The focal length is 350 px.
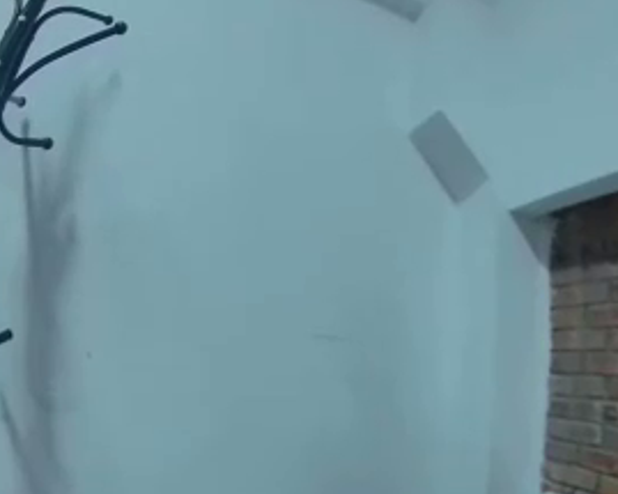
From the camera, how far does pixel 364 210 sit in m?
0.852

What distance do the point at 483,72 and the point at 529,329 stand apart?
0.721 meters

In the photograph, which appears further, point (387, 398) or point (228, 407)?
point (387, 398)

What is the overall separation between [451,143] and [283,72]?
442 mm

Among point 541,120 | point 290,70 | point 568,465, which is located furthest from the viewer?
point 290,70

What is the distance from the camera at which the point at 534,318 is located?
2.473 feet

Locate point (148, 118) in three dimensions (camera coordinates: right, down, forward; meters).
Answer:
(-0.335, -0.280, 0.752)

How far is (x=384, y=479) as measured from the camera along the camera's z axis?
0.672 meters

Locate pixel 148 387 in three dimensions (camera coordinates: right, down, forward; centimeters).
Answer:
(-31.1, 24.1, 60.5)

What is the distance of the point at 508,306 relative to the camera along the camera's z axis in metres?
0.737

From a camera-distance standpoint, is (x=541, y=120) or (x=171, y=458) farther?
(x=541, y=120)

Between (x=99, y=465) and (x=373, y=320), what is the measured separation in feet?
2.111

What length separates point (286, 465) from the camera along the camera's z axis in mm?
625

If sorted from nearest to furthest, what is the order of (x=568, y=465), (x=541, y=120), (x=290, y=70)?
1. (x=568, y=465)
2. (x=541, y=120)
3. (x=290, y=70)

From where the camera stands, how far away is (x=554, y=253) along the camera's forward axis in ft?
2.625

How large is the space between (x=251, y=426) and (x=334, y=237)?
17.54 inches

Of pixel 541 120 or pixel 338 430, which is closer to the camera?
pixel 338 430

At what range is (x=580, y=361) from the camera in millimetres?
639

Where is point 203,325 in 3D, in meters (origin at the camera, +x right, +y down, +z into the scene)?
(-0.208, 0.142, 0.670)

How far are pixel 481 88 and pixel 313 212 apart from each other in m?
0.574

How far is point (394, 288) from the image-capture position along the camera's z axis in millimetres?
820

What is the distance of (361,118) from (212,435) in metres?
0.822

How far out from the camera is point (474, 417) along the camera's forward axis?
2.267 ft
